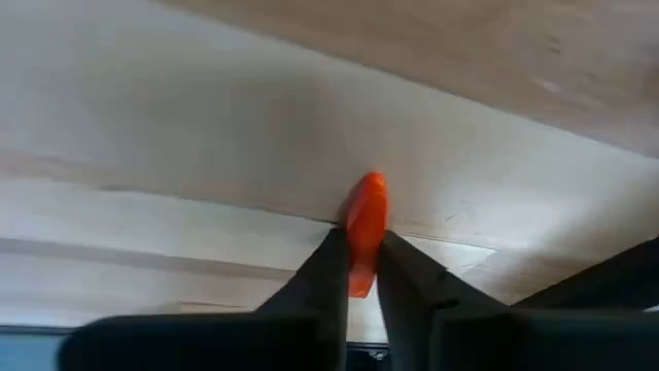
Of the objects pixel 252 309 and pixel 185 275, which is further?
pixel 252 309

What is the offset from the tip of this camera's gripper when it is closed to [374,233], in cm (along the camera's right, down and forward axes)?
(0.0, -0.6, -1.5)

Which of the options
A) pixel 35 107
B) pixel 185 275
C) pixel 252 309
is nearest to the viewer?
pixel 35 107

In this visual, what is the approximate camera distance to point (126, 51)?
56 mm

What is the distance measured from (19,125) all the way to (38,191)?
24mm

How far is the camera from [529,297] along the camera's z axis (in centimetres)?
16.3

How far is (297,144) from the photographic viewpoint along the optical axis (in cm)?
7.6

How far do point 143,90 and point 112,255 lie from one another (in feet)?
0.243

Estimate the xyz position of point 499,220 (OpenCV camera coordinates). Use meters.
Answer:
(0.052, 0.010, 0.106)

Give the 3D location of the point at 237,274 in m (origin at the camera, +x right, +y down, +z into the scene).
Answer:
(-0.038, 0.033, 0.127)

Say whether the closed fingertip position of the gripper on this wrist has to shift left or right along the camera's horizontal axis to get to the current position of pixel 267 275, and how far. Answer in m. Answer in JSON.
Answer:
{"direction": "left", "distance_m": 0.037}

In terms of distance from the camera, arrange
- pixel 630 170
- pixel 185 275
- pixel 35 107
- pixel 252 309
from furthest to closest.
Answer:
1. pixel 252 309
2. pixel 185 275
3. pixel 630 170
4. pixel 35 107

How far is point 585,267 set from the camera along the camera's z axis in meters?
0.140

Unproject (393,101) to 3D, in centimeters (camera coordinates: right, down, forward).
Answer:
(1.2, -1.7, 6.8)

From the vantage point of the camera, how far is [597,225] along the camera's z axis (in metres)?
0.112

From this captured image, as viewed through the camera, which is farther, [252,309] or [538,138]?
[252,309]

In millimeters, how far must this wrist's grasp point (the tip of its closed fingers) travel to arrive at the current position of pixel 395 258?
27

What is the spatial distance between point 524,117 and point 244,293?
4.78 inches

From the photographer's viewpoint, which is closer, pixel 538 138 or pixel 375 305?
pixel 538 138

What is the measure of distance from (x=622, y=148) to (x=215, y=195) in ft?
0.341

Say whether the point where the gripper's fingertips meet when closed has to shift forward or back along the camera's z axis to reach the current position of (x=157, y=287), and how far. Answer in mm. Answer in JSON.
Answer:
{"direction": "forward", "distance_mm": 23}

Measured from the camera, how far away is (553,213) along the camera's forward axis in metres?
0.105

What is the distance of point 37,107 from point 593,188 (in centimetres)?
13.6

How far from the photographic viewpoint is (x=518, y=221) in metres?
0.107

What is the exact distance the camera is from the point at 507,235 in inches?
4.51

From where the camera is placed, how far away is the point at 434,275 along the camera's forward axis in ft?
0.240
